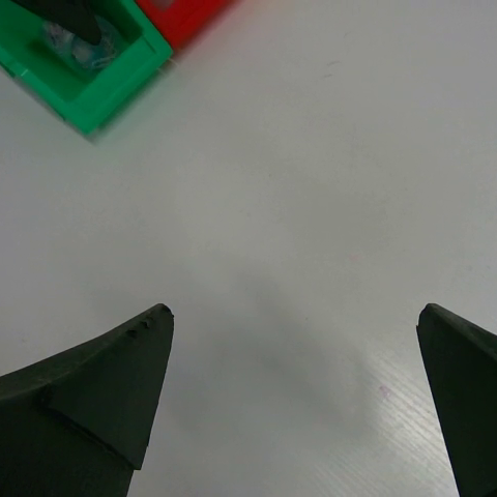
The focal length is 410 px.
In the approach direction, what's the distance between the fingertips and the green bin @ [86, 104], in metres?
I'd say 0.266 metres.

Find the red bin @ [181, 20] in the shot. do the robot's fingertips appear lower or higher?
The robot's fingertips are lower in the shot.

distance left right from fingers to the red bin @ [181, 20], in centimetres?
Should be 11.1 centimetres left.

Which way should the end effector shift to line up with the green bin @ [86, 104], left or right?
That's left.

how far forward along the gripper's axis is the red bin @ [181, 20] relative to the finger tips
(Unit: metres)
0.352 metres or so.

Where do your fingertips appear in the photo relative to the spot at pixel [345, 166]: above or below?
In the photo, the fingertips are below the spot at pixel [345, 166].

